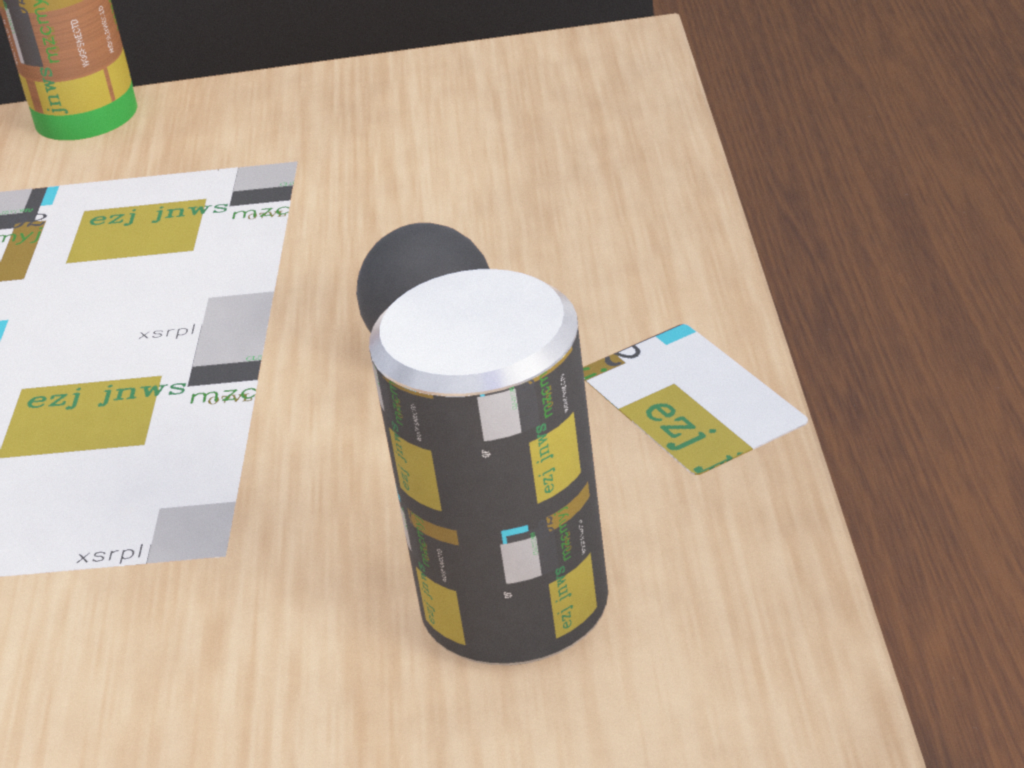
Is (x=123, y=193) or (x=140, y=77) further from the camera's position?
(x=140, y=77)

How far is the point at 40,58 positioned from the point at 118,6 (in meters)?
0.322

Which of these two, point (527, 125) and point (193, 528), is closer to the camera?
point (193, 528)

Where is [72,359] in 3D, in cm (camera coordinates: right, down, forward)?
(-19.1, -1.1, 82.3)

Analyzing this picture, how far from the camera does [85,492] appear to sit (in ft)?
2.446

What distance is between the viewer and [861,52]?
2.575 m

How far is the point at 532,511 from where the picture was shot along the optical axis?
0.600 meters

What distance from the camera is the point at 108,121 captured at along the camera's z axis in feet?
3.253

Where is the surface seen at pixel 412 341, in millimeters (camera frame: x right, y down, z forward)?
(-31, -13, 587)

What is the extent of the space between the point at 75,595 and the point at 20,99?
2.275 ft

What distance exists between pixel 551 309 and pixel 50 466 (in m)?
0.266

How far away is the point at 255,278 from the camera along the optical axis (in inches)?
33.85

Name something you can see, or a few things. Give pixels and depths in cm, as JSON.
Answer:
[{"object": "can", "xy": [493, 463], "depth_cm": 58.5}]

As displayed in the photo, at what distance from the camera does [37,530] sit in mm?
730

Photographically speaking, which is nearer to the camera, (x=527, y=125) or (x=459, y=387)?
(x=459, y=387)

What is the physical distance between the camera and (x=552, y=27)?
4.277ft

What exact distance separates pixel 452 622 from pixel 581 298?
224mm

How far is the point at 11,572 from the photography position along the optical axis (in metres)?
0.711
